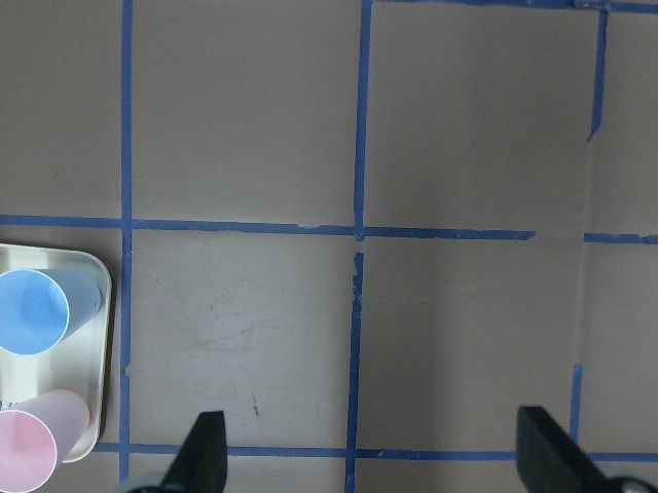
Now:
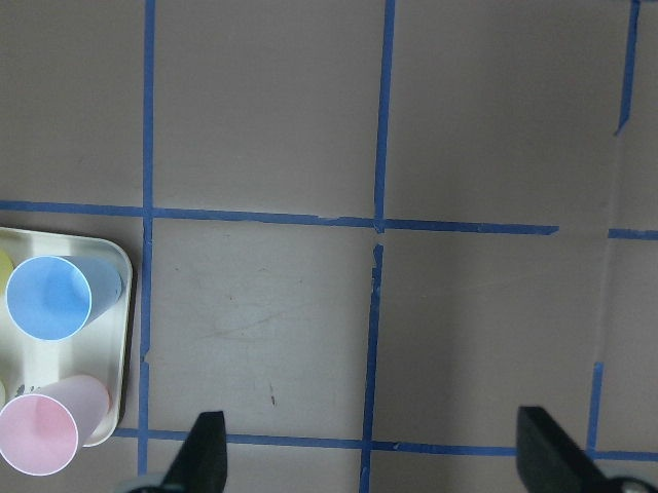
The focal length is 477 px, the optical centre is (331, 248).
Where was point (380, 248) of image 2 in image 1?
[361, 255]
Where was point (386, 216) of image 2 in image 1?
[365, 224]
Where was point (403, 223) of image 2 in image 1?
[383, 230]
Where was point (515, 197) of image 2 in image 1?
[492, 203]
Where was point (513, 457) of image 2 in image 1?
[501, 460]
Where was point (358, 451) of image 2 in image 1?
[342, 460]
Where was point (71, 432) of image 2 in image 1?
[50, 449]
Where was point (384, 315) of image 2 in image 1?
[365, 323]
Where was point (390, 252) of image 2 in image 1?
[370, 259]
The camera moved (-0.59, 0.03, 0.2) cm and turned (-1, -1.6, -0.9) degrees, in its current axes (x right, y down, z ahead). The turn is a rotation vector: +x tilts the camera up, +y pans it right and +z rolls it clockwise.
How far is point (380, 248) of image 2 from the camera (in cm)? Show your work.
Same point in image 1: (361, 255)
Lens distortion: small
With the camera's turn undone = (361, 255) rotated by (1, 1.6, 0.9) degrees = (374, 247)
Parallax in x = 374 - 380 = -6 px, too small to triangulate
Depth by eye ≈ 49.6 cm
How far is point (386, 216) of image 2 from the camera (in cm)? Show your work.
Same point in image 1: (365, 224)
Lens distortion: small
With the camera's turn undone = (365, 224) rotated by (1, 1.6, 0.9) degrees = (379, 216)
Parallax in x = 379 - 386 = -7 px, too small to triangulate
Depth by eye ≈ 49.3 cm
